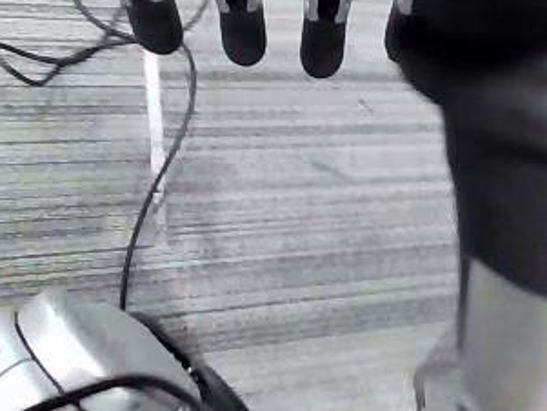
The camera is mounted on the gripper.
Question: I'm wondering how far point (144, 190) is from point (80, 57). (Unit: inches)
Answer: 7 in

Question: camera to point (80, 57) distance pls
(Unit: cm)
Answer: 63 cm

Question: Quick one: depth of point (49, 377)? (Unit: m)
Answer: 0.24 m

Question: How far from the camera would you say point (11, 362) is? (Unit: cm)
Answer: 25 cm

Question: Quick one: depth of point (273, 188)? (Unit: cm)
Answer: 65 cm

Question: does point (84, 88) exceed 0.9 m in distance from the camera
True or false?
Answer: false

